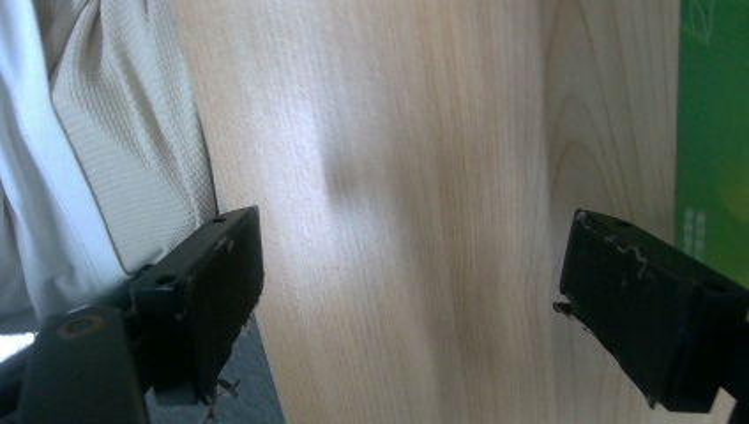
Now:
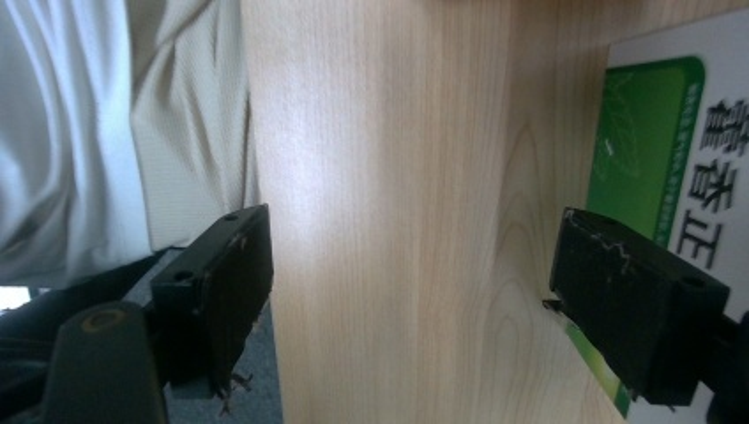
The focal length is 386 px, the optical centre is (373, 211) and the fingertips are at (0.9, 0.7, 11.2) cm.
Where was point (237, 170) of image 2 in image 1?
[200, 162]
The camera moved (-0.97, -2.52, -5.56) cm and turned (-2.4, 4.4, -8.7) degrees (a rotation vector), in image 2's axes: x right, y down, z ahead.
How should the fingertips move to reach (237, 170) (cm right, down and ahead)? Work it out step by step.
Match in image 1: (200, 162)
Lens distortion: small
With the camera's turn undone = (200, 162) rotated by (2.4, -4.4, 8.7) degrees = (173, 114)
Parallax in x = 173 - 237 = -64 px
Pixels from centre = 173 - 373 = -200 px
Depth = (focal length * move right - pixels from centre * move ahead) / parallax = (386 * (-0.97) - (-200) * (-5.56)) / (-64) = (-374.42 - 1112) / (-64) = -1486.42 / (-64) = 23.2 cm
Right of the camera = (x - centre x) * depth / focal length = (237 - 373) * 23.2 / 386 = -8.2 cm
Down from the camera = (y - centre y) * depth / focal length = (170 - 211) * 23.2 / 386 = -2.5 cm
Offset = (right, down, depth) - fingertips = (-8.2, -2.5, 23.2) - (0.9, 0.7, 11.2) = (-9.1, -3.2, 12.0) cm
Would closing now pinch that exact spot? no
